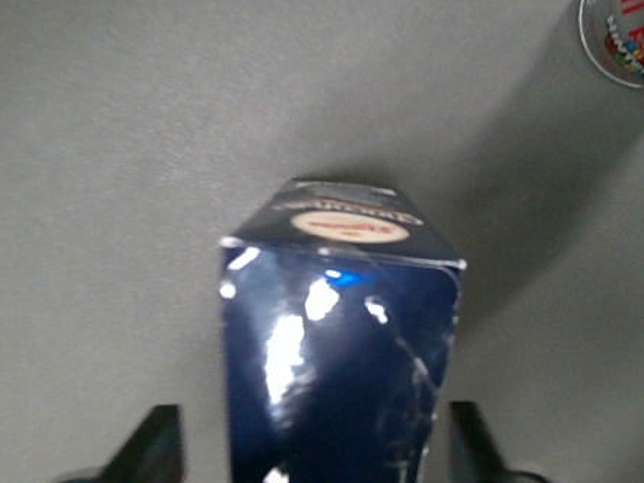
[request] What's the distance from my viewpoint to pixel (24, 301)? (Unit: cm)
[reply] Depth: 26.2 centimetres.
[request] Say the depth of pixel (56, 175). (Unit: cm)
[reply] It's 25.0 centimetres away.
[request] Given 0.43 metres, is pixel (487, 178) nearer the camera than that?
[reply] Yes.
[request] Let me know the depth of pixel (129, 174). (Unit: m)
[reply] Looks like 0.248 metres.
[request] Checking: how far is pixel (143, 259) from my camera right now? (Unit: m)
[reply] The depth is 0.255 metres.
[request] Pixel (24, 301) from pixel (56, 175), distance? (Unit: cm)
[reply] Roughly 6.0 centimetres.
